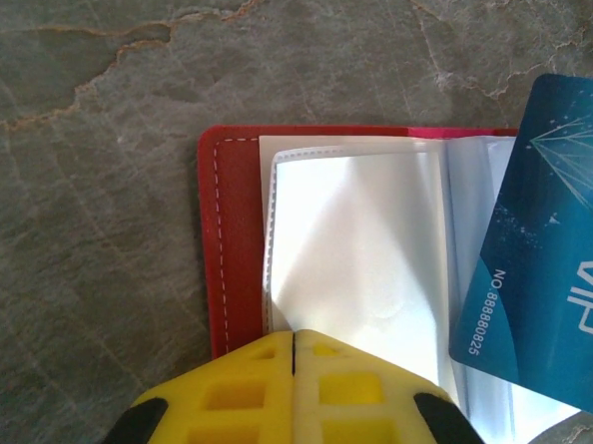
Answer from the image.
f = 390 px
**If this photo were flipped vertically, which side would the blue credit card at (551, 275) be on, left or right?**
Right.

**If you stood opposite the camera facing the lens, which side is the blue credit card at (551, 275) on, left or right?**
Left.

